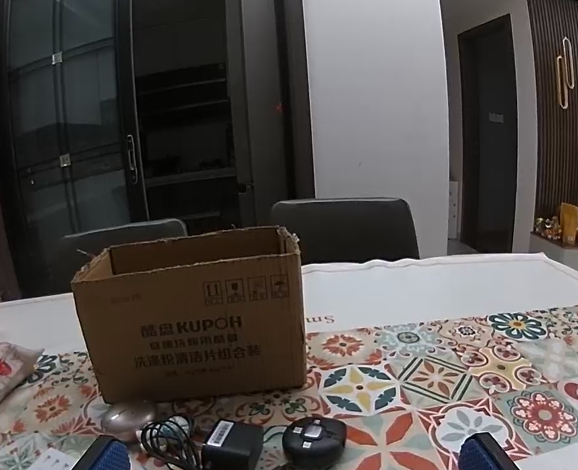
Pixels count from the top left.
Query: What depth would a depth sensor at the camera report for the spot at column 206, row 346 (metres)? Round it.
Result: 0.4 meters.
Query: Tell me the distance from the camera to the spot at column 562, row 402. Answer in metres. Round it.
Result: 0.3 meters.
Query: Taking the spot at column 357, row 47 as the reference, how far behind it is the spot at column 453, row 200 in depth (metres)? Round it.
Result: 2.2 meters.
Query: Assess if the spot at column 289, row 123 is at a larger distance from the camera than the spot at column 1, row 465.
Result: Yes.
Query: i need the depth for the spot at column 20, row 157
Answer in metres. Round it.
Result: 1.6 meters.
